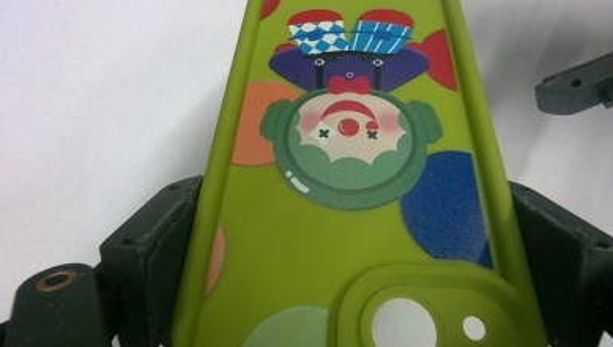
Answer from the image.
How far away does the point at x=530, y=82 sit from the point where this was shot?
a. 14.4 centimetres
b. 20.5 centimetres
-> b.
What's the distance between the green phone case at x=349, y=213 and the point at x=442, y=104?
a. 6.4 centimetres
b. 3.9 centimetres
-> b.
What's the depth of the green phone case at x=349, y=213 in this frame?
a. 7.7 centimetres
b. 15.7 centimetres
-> a.
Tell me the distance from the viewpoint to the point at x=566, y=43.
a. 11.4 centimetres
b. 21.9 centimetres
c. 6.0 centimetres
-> b.
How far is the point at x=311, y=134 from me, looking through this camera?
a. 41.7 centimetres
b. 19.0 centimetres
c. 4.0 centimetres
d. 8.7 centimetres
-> d.
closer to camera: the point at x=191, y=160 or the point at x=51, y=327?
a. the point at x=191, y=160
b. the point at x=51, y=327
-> b.
